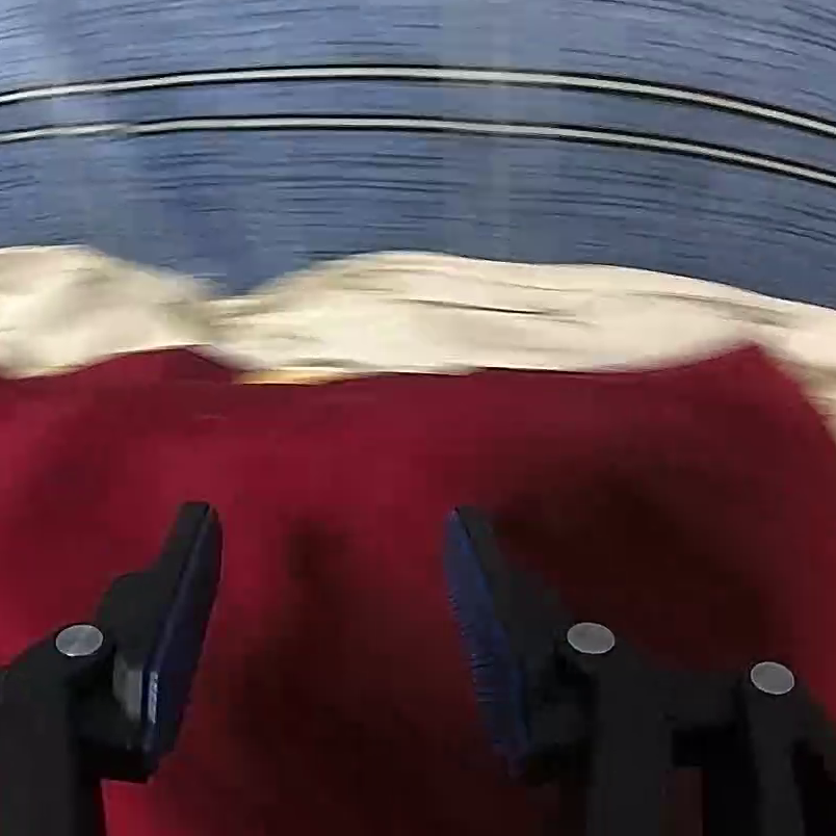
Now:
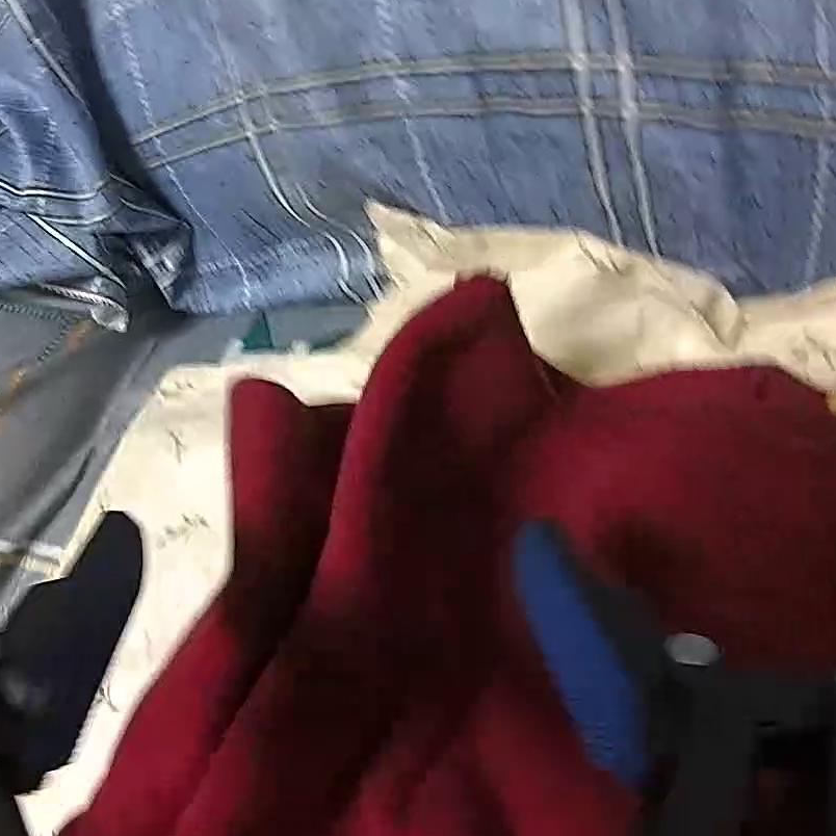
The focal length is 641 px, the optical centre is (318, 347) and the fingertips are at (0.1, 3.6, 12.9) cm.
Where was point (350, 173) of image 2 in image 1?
out of view
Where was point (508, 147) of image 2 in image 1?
[8, 172]
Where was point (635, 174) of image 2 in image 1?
[106, 186]
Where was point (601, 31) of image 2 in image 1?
[63, 63]
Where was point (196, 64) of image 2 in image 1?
out of view
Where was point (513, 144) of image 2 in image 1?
[10, 169]
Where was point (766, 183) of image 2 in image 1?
[213, 181]
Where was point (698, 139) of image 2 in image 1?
[148, 149]
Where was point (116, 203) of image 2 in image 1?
out of view
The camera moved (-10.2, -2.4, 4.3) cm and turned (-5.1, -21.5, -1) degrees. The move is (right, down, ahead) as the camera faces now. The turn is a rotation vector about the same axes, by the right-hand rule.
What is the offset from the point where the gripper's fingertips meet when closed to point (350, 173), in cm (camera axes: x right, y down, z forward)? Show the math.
In image 1: out of view, so can't triangulate
Depth ≈ 25.9 cm
Right of the camera ≈ 1.3 cm
Down from the camera ≈ -7.2 cm
Offset = (right, down, depth) − fingertips = (1.3, -7.2, 25.9) − (0.1, 3.6, 12.9) = (1.2, -10.8, 13.0) cm
If I closed now, would that point be between the fingertips? no
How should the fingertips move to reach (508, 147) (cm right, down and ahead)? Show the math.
In image 1: (8, 172)
Lens distortion: too large to triangulate
Depth ≈ 21.8 cm
Right of the camera ≈ 6.9 cm
Down from the camera ≈ -7.3 cm
Offset = (right, down, depth) − fingertips = (6.9, -7.3, 21.8) − (0.1, 3.6, 12.9) = (6.8, -10.9, 8.9) cm
If I closed now, would that point be between the fingertips? no
